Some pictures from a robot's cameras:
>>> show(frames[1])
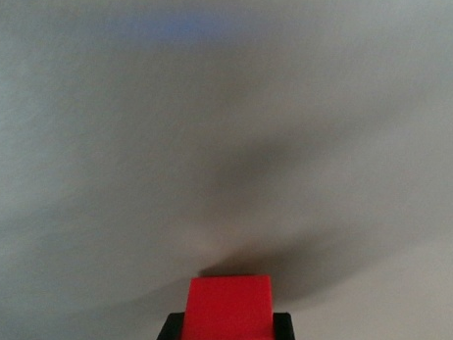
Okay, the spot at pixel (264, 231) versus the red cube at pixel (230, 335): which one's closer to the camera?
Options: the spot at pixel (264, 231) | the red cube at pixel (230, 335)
the red cube at pixel (230, 335)
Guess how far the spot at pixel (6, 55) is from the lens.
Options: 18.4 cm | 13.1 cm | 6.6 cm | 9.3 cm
13.1 cm
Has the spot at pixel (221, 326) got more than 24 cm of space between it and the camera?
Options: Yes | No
No
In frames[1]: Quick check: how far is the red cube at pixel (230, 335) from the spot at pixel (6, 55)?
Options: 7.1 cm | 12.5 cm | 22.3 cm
12.5 cm
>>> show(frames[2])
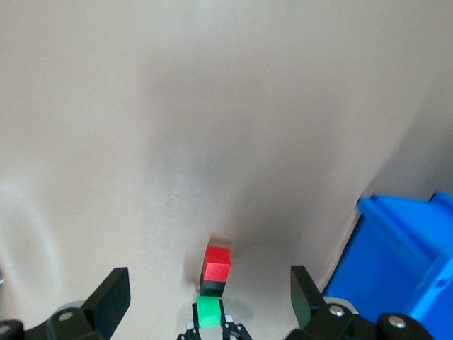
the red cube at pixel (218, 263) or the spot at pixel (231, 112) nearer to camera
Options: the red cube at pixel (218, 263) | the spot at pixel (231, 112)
the spot at pixel (231, 112)
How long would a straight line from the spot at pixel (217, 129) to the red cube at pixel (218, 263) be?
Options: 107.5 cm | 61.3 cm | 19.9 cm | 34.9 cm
19.9 cm
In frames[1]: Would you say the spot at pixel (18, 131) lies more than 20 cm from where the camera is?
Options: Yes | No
No
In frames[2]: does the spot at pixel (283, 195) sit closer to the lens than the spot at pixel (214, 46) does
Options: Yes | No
No
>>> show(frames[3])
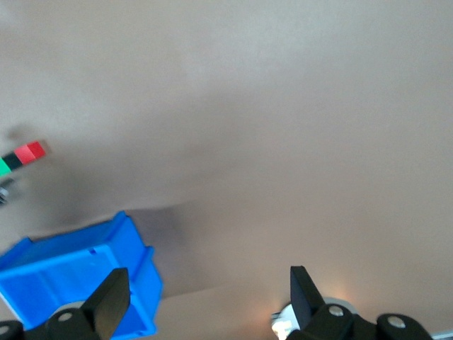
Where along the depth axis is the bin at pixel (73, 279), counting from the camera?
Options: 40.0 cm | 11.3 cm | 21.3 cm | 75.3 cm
75.3 cm
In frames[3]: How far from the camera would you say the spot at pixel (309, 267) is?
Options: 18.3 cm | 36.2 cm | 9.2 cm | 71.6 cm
71.6 cm
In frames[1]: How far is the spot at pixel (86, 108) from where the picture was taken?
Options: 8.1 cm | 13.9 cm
13.9 cm
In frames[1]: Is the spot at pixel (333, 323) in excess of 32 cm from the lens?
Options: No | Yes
No
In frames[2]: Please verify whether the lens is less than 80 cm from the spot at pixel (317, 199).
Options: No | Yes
Yes
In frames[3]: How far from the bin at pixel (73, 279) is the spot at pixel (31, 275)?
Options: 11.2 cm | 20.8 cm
11.2 cm
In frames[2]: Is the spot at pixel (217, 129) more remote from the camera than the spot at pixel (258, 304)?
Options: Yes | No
No
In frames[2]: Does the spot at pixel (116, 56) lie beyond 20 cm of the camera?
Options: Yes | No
Yes
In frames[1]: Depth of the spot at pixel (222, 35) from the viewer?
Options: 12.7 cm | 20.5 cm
12.7 cm
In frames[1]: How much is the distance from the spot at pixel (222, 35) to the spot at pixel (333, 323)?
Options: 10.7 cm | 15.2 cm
15.2 cm
